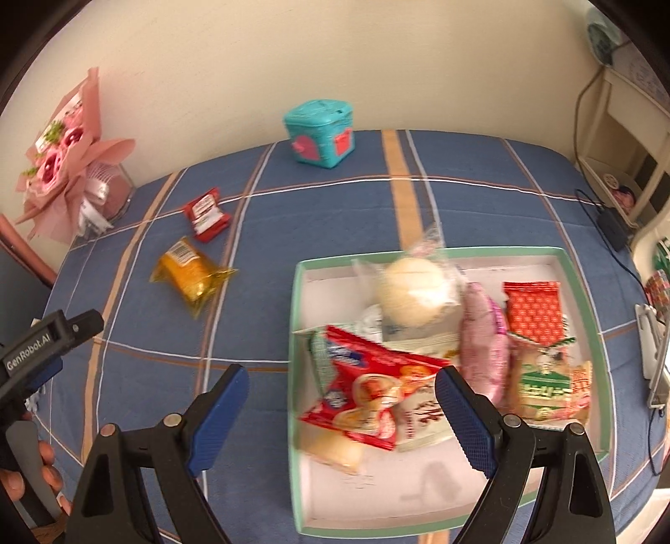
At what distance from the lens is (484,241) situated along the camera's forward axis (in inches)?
9.90

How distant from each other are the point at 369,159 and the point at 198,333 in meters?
0.325

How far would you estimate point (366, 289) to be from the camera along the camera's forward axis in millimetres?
201

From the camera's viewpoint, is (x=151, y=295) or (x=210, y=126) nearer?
(x=151, y=295)

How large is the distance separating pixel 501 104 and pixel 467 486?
0.587 meters

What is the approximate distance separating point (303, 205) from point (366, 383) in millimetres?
243

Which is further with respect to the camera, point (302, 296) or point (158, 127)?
point (158, 127)

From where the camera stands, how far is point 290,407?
17.3 cm

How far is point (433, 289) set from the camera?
0.182 meters

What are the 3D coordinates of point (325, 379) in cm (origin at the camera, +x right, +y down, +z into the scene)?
(-1.0, 6.1, 18.0)

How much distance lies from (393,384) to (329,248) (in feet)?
0.572

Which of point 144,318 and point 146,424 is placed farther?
point 144,318

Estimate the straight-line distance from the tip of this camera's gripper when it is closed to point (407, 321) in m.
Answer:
0.079

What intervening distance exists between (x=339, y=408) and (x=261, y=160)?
0.398 metres

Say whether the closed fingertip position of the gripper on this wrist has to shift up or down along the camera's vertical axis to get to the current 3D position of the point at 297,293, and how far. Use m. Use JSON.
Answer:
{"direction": "up", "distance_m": 0.038}

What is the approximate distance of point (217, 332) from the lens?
24.2 cm

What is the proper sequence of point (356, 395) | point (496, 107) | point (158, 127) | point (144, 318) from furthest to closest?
point (158, 127) → point (496, 107) → point (144, 318) → point (356, 395)

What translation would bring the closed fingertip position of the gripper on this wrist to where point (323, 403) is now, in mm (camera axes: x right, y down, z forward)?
(-11, 30, 18)

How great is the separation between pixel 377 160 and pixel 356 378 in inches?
12.50

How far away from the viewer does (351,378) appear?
0.446ft

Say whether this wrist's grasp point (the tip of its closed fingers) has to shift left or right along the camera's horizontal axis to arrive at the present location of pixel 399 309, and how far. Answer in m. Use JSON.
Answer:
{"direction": "right", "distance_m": 0.043}

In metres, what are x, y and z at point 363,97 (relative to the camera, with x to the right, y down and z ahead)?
(0.043, -0.352, 0.358)

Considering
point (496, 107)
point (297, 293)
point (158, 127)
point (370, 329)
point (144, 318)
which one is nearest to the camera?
point (370, 329)

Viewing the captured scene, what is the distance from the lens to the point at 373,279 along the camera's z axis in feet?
0.640

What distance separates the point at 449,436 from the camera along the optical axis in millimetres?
162

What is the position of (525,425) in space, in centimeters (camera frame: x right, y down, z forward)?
(6.2, 4.3, 6.1)

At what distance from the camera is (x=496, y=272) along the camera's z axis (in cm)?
23.4
